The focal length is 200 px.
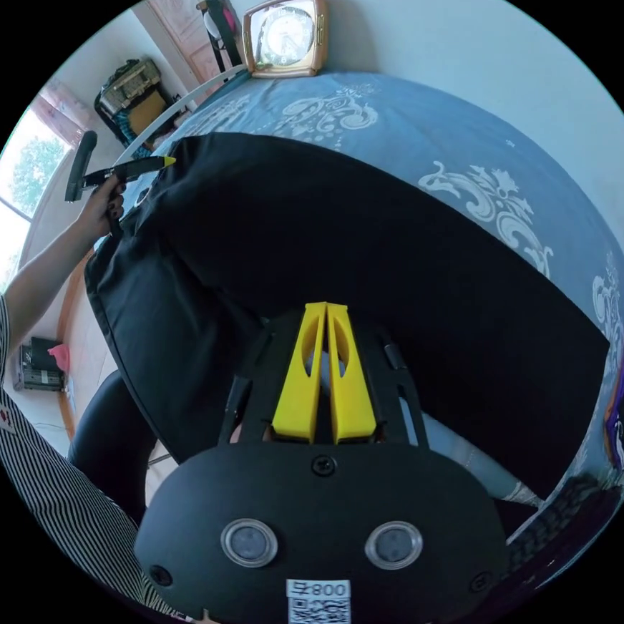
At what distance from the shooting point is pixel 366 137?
0.319m

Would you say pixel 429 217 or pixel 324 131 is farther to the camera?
pixel 324 131

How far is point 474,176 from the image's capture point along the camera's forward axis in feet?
0.818

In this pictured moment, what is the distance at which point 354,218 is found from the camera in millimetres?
280

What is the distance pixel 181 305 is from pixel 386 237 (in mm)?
362

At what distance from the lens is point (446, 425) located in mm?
203

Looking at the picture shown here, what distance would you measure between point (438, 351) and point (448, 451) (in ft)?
0.474

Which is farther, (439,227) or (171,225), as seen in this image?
(171,225)

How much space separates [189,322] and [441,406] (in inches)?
15.97

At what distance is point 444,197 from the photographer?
0.260 m

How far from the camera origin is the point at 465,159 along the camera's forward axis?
0.259 metres

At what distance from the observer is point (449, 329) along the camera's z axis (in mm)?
220

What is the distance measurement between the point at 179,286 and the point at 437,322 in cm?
42.5

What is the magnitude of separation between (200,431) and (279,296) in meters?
0.270

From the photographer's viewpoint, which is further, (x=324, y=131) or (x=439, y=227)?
(x=324, y=131)

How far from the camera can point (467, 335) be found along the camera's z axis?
0.212m

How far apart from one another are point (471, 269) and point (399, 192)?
0.166 metres

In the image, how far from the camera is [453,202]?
0.836 feet

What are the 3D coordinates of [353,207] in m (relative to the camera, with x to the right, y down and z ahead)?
(0.063, -0.162, 0.285)

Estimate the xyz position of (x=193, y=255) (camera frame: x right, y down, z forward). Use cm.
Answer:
(-21.6, -10.2, 32.3)

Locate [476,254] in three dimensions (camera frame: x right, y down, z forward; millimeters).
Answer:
(238, -85, 226)
